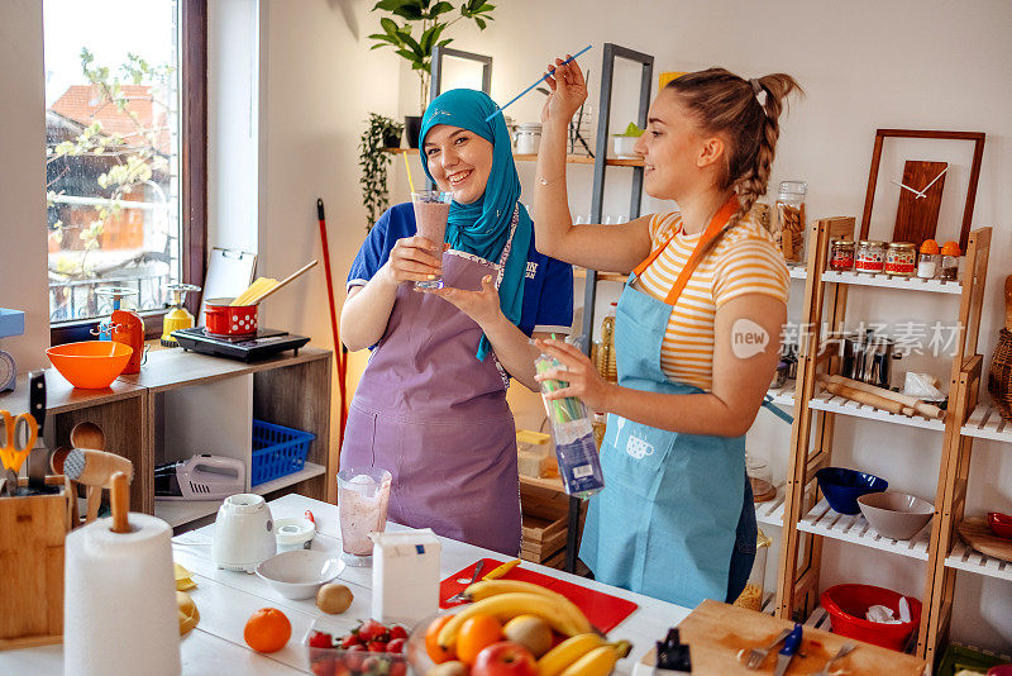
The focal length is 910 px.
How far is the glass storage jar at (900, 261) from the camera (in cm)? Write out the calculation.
Endpoints: (900, 242), (900, 276)
True size: about 10.2 cm
Size in the image = 276 - 242 = 34 px
Distance = focal length * true size / size in the image = 910 * 10.2 / 34 = 273.0 cm
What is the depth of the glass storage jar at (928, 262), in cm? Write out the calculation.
Endpoints: (931, 239), (925, 280)
True size: about 12.4 cm
Size in the image = sqrt((931 - 925)^2 + (280 - 239)^2) = 41 px
Distance = focal length * true size / size in the image = 910 * 12.4 / 41 = 275.2 cm
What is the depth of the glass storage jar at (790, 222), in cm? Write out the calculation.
Endpoints: (791, 180), (789, 264)
True size: about 27.2 cm
Size in the image = sqrt((791 - 789)^2 + (264 - 180)^2) = 84 px
Distance = focal length * true size / size in the image = 910 * 27.2 / 84 = 294.7 cm
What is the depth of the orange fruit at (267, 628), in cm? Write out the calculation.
Endpoints: (243, 630), (291, 630)
True size: about 6.6 cm
Size in the image = 291 - 243 = 48 px
Distance = focal length * true size / size in the image = 910 * 6.6 / 48 = 125.1 cm
